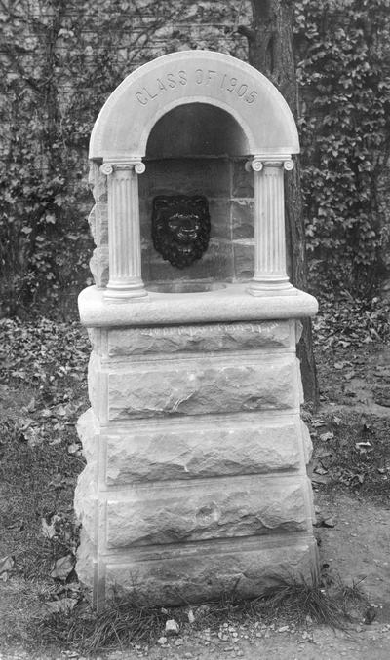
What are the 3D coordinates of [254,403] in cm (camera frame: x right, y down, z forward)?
(28, 34, 357)

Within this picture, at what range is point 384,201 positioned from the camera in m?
9.66

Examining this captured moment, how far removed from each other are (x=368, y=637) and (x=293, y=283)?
3355 mm

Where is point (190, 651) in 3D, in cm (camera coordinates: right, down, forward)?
(-2, 136, 325)

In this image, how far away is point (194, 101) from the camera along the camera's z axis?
136 inches

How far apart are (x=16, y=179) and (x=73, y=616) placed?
6.60m

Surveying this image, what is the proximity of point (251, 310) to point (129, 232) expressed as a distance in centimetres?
66

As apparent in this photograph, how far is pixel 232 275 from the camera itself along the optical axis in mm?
4180

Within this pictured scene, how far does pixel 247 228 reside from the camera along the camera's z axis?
412cm

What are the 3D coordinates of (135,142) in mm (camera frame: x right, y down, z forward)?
(-266, -833, 3408)

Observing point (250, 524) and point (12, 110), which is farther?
point (12, 110)

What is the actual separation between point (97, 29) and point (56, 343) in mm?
3759

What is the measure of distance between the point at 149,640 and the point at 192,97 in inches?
94.6

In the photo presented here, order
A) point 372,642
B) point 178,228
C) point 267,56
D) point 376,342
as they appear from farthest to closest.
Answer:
point 376,342 → point 267,56 → point 178,228 → point 372,642

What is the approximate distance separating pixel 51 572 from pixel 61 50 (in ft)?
22.6

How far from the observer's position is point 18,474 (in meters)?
5.07

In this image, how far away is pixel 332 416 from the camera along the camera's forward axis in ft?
19.9

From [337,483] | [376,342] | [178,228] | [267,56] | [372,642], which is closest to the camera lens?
[372,642]

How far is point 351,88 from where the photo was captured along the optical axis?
9.38 metres

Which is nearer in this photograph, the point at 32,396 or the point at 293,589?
the point at 293,589

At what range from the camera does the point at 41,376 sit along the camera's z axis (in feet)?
23.2

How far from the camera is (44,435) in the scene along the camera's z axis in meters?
5.75
